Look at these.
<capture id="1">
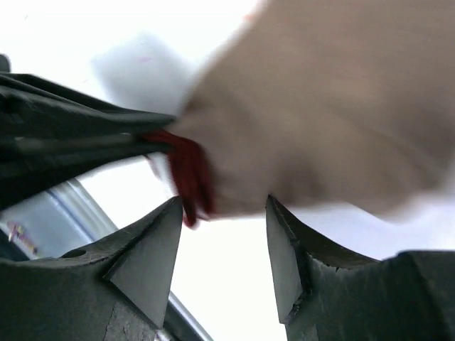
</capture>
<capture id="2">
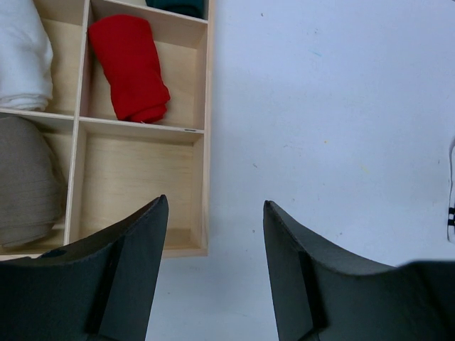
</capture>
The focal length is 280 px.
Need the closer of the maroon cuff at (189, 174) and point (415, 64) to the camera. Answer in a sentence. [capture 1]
It looks like point (415, 64) is nearer.
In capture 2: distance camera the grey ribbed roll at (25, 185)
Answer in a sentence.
I'd estimate 207 millimeters.
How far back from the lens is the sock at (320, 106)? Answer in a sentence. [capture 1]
The sock at (320, 106) sits about 114 millimeters away.
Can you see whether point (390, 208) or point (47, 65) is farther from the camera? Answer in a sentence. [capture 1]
Point (47, 65) is the more distant one.
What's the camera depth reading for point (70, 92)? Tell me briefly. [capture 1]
143 millimeters from the camera.
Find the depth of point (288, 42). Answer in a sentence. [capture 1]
The depth is 108 millimeters.
